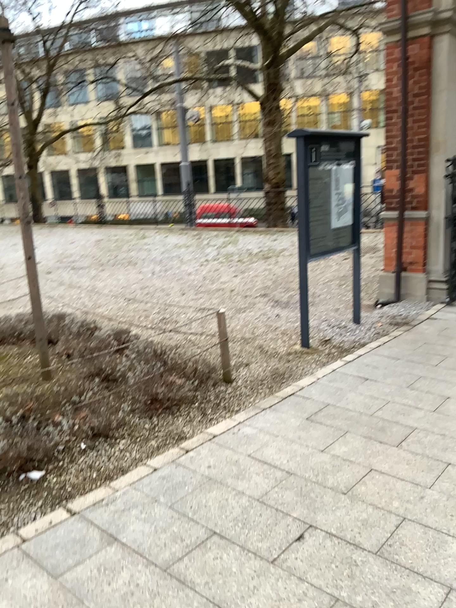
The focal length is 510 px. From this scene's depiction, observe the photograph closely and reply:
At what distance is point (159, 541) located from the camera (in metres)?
2.13

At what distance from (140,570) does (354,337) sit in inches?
136

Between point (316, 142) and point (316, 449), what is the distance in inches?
117

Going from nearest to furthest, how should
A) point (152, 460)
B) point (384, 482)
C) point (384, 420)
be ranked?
point (384, 482) < point (152, 460) < point (384, 420)

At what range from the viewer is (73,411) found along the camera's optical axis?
3.19 metres

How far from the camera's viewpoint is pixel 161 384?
3.59 meters

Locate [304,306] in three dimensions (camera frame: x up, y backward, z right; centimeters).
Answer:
(-8, -466, 71)

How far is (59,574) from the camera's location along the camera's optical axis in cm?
196

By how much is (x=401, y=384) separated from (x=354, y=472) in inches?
52.0

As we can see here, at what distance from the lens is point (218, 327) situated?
160 inches

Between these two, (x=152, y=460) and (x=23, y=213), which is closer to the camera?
(x=152, y=460)

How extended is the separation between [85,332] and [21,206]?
4.25ft

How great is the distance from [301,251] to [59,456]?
9.08 feet

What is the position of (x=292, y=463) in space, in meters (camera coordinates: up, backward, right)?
(-0.89, -2.71, 0.35)

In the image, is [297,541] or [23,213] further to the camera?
[23,213]

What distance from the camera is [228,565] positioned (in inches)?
76.9

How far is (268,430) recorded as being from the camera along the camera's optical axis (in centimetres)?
312

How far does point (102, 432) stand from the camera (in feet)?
10.4

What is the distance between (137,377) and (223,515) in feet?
4.94

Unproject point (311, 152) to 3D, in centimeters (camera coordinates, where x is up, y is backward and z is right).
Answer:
(136, -473, 79)

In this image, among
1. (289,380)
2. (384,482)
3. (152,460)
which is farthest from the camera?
(289,380)

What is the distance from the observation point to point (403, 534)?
6.99ft

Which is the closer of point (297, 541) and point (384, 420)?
point (297, 541)
